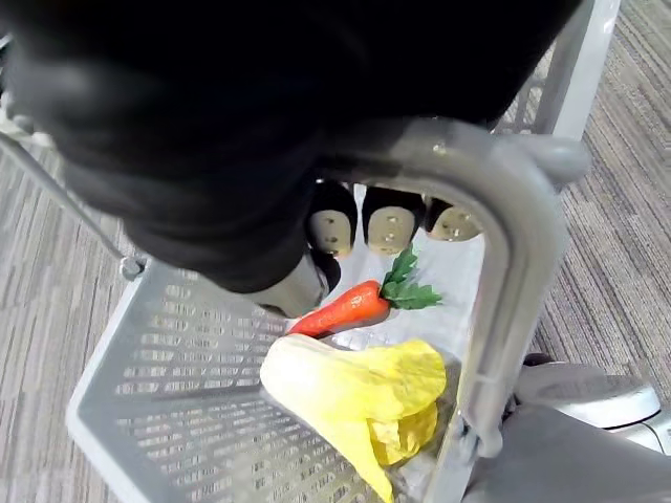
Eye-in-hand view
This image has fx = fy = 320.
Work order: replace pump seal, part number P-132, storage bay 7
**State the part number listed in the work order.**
P-132

**Please give distance of point [233, 355] from the basket at [169, 357]. Give it in mm.**
About 74 millimetres.

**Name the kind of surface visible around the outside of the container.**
Grey streaked carpet-like flooring

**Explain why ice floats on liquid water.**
Ice is less dense than liquid water because its molecules are spaced farther apart when frozen.

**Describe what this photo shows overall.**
A dark robotic hand with pale fingertips reaches into a grey plastic basket with perforated sides. Inside are an orange-red carrot with green leaves and a crumpled yellow and cream item. A grey handle curves across the view, and a striped grey floor is visible around the basket.

